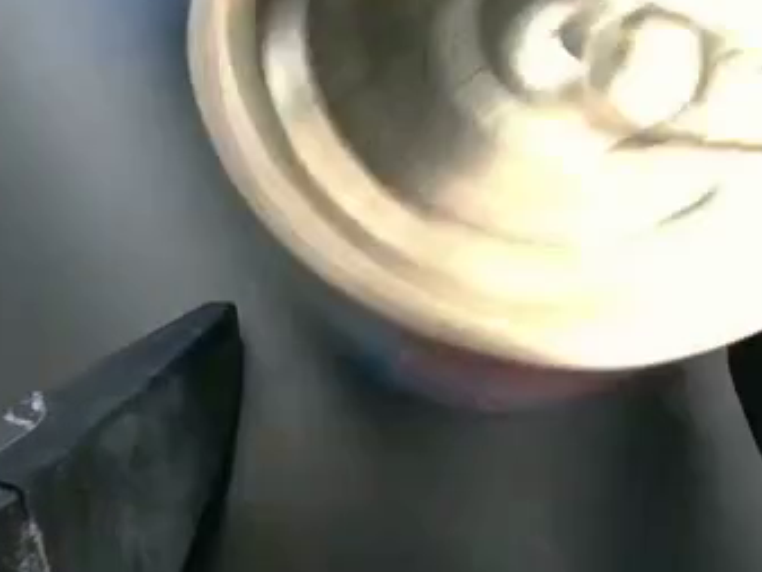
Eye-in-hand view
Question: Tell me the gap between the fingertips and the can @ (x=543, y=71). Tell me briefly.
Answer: 4.4 cm away.

